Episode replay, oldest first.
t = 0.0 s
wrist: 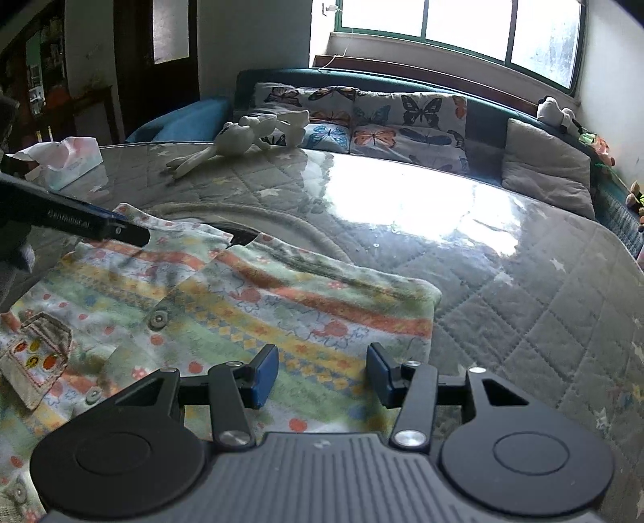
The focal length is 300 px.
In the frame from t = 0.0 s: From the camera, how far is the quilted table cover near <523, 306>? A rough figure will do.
From the lens, the quilted table cover near <523, 306> is about 21 cm away.
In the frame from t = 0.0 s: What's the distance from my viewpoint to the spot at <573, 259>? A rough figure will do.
The scene depth at the spot at <573, 259> is 27 cm.
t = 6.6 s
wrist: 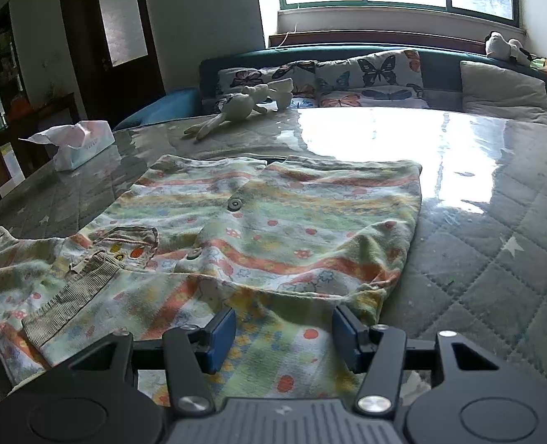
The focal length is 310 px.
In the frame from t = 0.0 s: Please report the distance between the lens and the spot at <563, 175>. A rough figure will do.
Relative to the camera, the spot at <563, 175> sits at a depth of 115 cm.
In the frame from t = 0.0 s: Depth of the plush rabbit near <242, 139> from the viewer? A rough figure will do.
The picture puts the plush rabbit near <242, 139> at a depth of 38 cm.
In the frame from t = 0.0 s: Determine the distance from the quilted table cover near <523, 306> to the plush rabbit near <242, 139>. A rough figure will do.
The actual distance between the quilted table cover near <523, 306> and the plush rabbit near <242, 139> is close to 39 cm.
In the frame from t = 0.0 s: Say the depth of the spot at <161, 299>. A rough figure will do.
The range from the camera to the spot at <161, 299> is 19 cm.
